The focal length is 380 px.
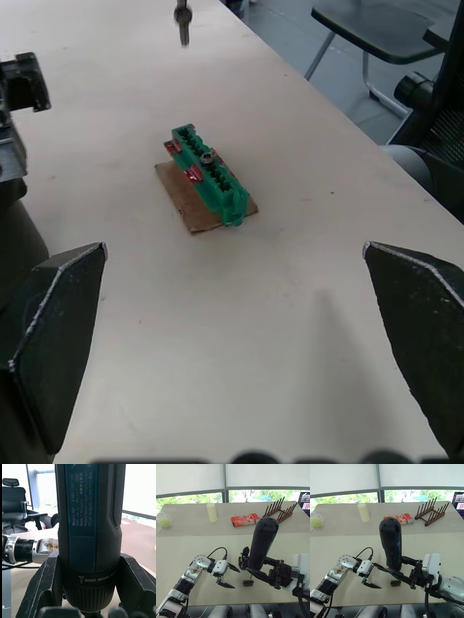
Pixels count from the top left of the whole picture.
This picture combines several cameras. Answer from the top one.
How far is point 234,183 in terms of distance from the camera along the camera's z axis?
0.135 meters

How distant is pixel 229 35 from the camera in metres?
0.231

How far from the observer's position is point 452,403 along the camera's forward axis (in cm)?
6.9

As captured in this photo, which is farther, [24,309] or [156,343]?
[156,343]

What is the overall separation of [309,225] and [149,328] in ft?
0.219

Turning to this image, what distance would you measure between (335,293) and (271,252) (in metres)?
0.025

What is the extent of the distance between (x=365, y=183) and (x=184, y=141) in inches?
2.87

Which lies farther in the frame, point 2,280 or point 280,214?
point 280,214

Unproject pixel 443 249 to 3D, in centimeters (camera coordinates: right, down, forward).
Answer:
(7.2, 0.6, 13.4)

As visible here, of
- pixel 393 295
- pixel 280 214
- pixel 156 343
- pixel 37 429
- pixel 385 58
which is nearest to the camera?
pixel 37 429

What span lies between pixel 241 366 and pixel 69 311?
0.174 feet

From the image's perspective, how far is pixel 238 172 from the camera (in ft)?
0.511

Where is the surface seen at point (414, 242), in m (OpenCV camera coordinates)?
(0.063, 0.004, 0.136)

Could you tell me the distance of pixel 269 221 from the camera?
14.0cm

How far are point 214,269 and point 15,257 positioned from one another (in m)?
0.061

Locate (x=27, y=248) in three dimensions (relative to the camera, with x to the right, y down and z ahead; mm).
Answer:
(-62, 5, 110)

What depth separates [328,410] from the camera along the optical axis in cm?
10.0

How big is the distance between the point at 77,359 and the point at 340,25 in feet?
3.445

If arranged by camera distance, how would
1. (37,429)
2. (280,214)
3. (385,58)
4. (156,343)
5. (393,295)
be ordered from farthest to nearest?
(385,58) > (280,214) > (156,343) > (393,295) > (37,429)

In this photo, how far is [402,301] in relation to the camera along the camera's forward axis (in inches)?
3.34

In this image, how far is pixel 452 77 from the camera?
17.67 inches

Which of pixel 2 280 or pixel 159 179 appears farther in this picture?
pixel 159 179

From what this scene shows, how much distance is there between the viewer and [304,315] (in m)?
0.118
